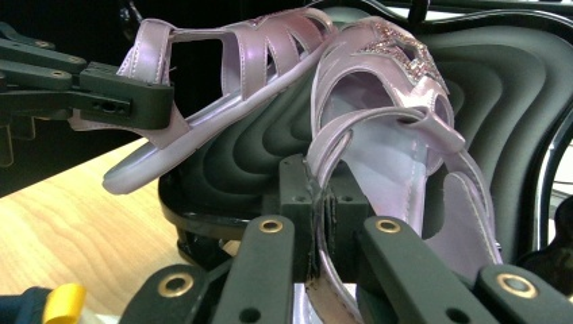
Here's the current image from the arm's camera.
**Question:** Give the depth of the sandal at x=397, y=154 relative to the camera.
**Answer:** 13.7 cm

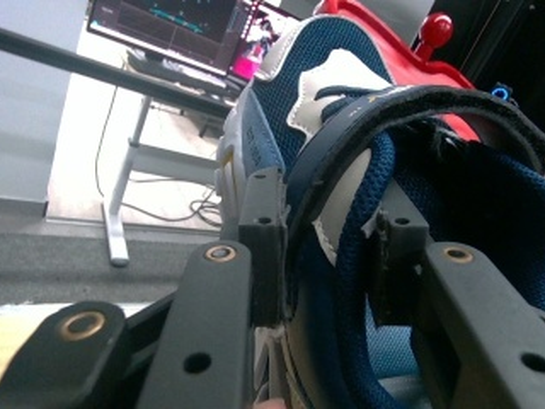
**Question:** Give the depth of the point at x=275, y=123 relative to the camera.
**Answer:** 14.3 cm

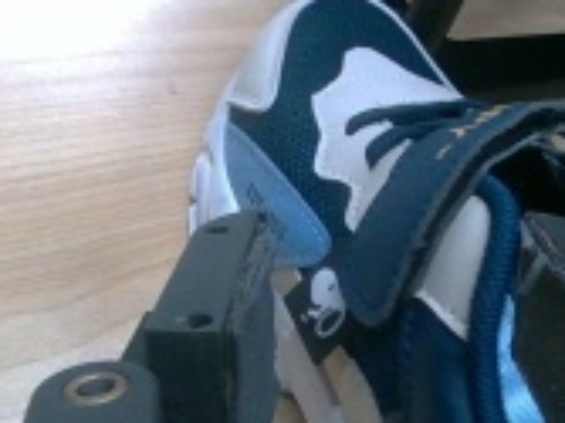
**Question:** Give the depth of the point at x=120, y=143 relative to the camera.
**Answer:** 23.9 cm

